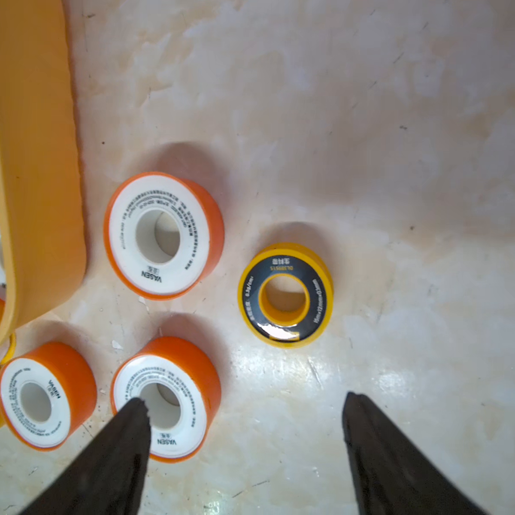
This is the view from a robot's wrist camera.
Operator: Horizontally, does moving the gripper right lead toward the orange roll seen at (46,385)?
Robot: No
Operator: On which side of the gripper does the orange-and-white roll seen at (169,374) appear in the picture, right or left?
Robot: left
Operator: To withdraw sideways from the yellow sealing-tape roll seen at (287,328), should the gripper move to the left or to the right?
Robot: left
